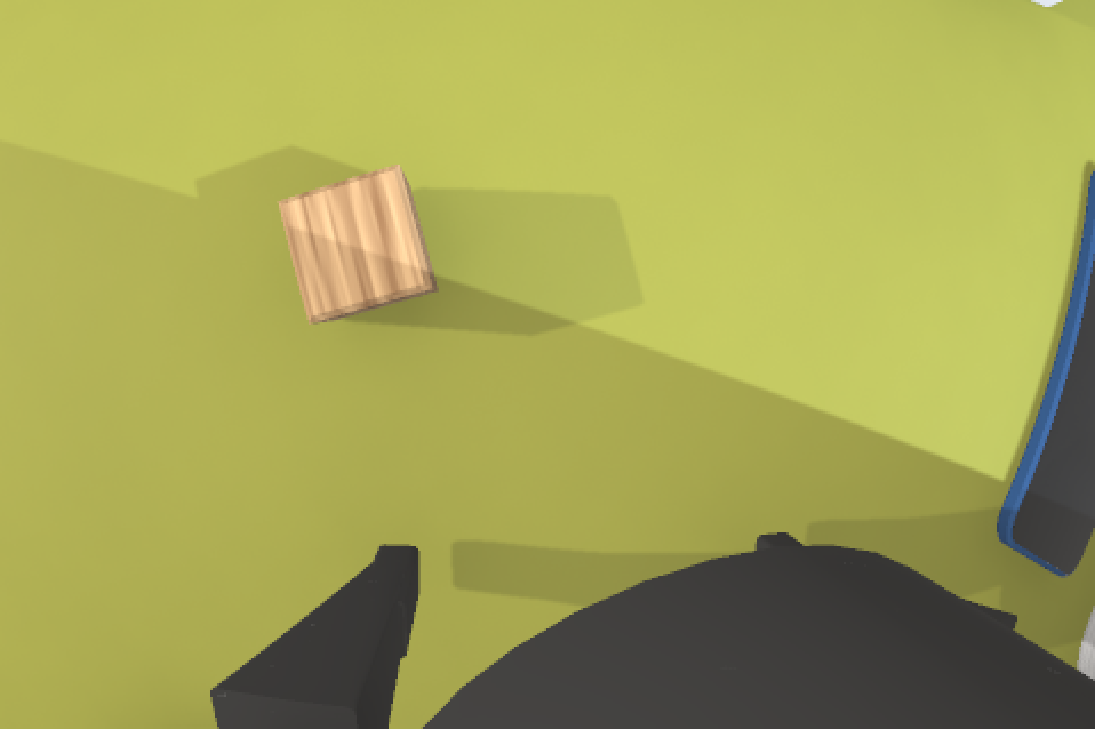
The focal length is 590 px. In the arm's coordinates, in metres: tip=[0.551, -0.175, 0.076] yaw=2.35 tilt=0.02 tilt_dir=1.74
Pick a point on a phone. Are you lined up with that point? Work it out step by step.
Phone: at (1086, 385)
Where the gripper would land: (587, 554)
Gap right in the image ≈ 0.203 m
Gap up in the image ≈ 0.040 m
Image right, in the arm's axes = (cos(yaw), sin(yaw)) = (cos(2.35), sin(2.35)) = (-0.703, 0.711)
Image up, in the arm's axes = (-sin(yaw), cos(yaw)) = (-0.711, -0.703)
Move = gap right * image right + gap up * image up = 0.203 * (-0.703, 0.711) + 0.040 * (-0.711, -0.703) = (-0.171, 0.116) m
New position = tip + move = (0.551, -0.175) + (-0.171, 0.116) = (0.380, -0.059) m
Length of the move = sqrt((-0.171)^2 + 0.116^2) = 0.207 m
Lined up (within 0.02 m)? 0.207 >= 0.02, so no
